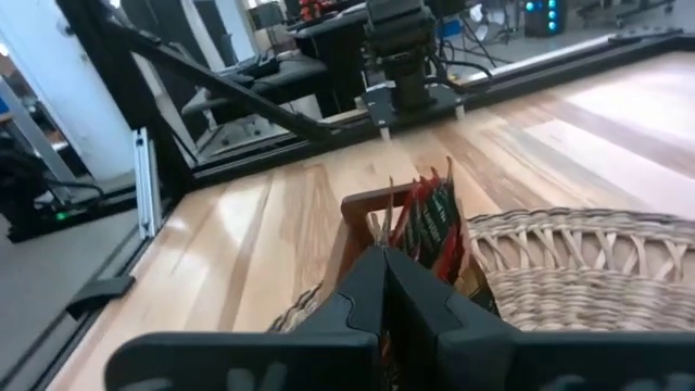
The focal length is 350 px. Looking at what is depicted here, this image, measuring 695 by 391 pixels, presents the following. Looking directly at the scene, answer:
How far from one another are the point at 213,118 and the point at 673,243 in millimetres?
841

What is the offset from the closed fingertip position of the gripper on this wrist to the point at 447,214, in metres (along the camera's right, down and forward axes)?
(0.036, -0.011, 0.057)

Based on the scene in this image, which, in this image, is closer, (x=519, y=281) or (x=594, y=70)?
(x=519, y=281)

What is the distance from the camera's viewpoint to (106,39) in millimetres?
419

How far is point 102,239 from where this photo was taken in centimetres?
46.1

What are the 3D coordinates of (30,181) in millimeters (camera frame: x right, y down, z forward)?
(-476, -24, 520)

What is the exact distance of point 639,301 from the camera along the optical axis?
18.5cm

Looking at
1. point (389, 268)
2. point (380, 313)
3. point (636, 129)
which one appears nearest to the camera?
point (380, 313)

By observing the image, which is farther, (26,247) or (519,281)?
(26,247)

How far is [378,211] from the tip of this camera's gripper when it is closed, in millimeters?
121

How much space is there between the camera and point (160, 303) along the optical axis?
0.304 meters

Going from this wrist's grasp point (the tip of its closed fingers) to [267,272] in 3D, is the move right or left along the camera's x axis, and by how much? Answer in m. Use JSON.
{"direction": "left", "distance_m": 0.080}

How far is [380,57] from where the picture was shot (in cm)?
47.3

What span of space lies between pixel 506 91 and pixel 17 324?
631 millimetres

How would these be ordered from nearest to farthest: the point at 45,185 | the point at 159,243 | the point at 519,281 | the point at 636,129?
the point at 519,281 → the point at 636,129 → the point at 159,243 → the point at 45,185

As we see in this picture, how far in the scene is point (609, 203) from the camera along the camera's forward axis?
0.852ft

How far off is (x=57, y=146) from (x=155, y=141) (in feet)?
14.855

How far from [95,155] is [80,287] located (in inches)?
172.90

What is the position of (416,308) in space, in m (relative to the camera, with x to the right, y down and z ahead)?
(0.013, 0.022, 0.069)

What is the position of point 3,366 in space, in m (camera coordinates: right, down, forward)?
(-0.284, 0.139, 0.288)

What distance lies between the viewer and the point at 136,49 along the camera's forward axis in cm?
42.9

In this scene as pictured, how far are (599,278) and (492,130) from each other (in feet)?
0.847

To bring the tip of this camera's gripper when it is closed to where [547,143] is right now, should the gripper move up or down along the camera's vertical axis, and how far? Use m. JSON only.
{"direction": "up", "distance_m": 0.075}

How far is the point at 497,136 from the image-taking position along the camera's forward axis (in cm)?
40.7

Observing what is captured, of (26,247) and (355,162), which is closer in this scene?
(355,162)

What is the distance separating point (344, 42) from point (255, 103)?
1.469 feet

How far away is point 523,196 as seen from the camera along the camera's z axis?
0.296m
